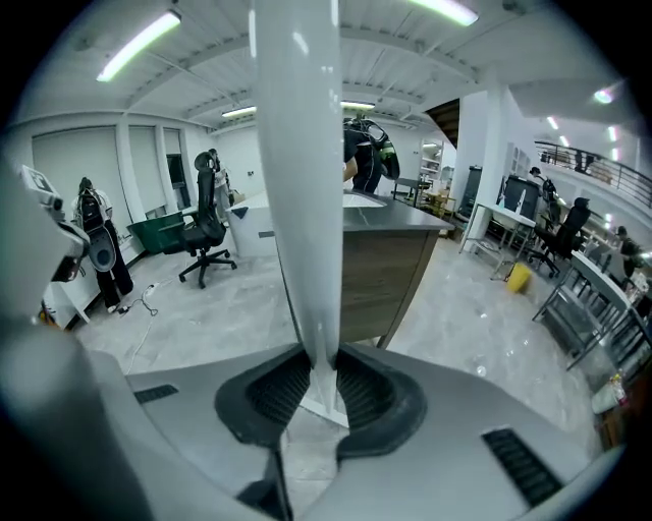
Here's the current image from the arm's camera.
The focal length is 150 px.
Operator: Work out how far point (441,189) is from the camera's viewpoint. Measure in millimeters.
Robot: about 2071 millimeters
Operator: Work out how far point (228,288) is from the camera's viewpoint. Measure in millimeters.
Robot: about 1254 millimeters
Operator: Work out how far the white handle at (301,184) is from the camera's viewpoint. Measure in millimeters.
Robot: about 56 millimeters
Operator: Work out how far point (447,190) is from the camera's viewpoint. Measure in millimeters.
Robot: about 2265 millimeters
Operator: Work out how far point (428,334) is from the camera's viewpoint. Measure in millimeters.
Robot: about 864 millimeters
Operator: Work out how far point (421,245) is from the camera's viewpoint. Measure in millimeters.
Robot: about 414 millimeters
